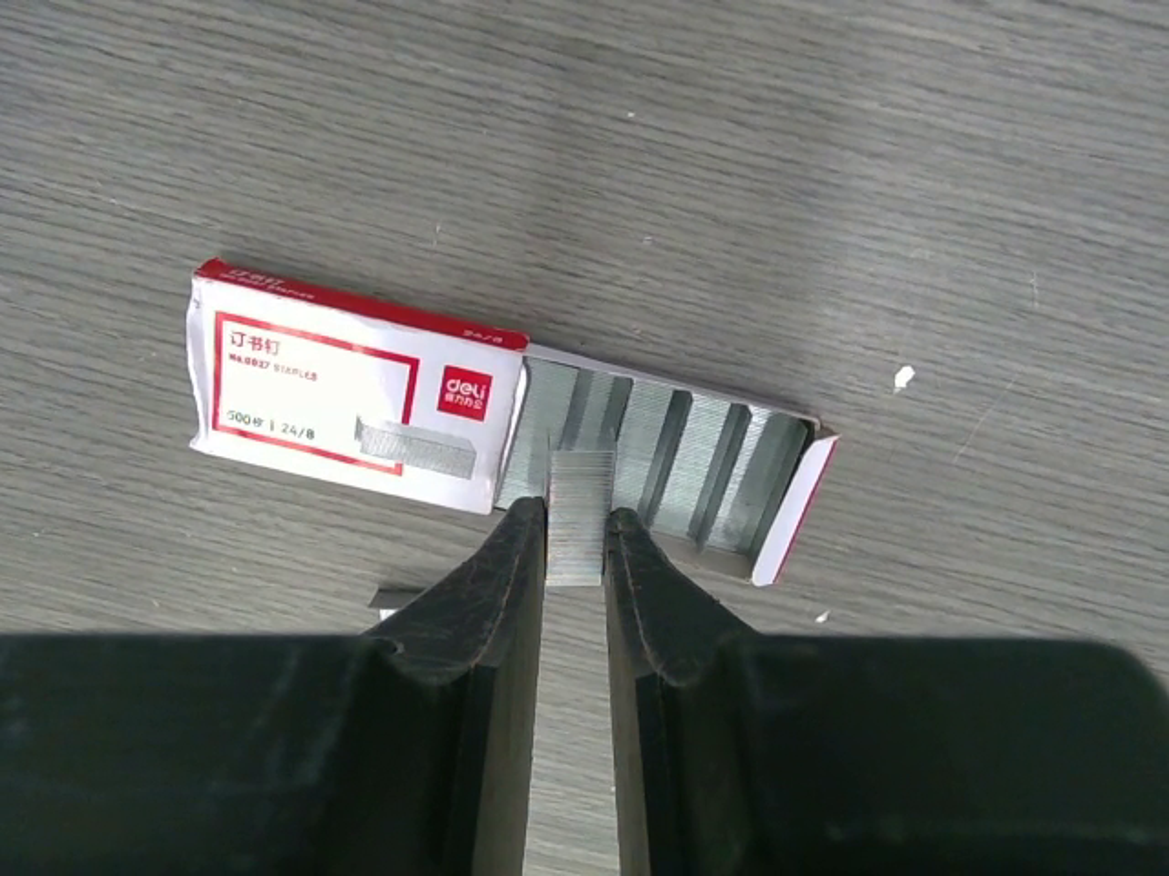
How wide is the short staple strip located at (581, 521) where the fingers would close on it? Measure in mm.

Approximately 12 mm.

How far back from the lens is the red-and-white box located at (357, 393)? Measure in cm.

Roughly 14.8 cm from the viewpoint.

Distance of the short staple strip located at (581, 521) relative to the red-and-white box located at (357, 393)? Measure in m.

It comes to 0.053 m.

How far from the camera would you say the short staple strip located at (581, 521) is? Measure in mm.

The short staple strip located at (581, 521) sits about 142 mm away.

